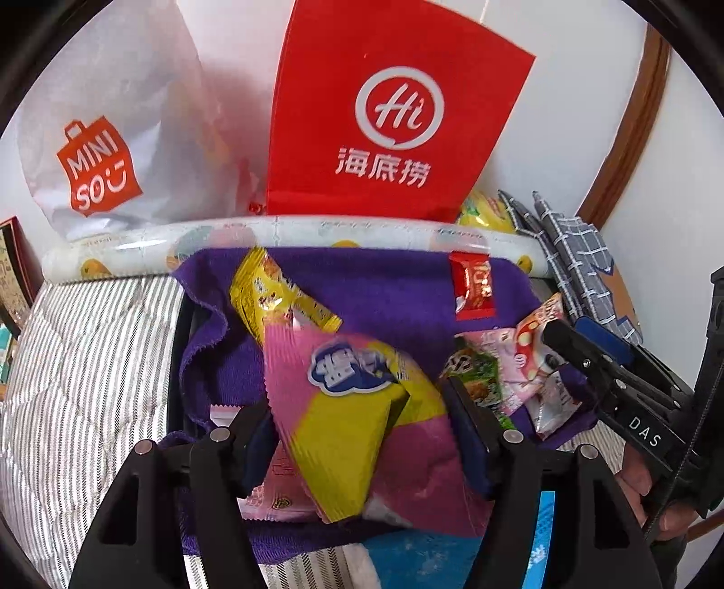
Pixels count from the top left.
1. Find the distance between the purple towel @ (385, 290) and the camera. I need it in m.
Around 0.254 metres.
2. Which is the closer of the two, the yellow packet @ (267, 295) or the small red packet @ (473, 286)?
The yellow packet.
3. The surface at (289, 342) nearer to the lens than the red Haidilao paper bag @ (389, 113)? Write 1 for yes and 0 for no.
1
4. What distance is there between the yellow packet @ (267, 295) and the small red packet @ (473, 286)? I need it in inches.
Around 7.6 inches.
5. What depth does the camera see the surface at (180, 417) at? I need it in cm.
Around 11.9 centimetres.
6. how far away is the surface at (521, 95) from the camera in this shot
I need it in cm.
Around 29.8 centimetres.
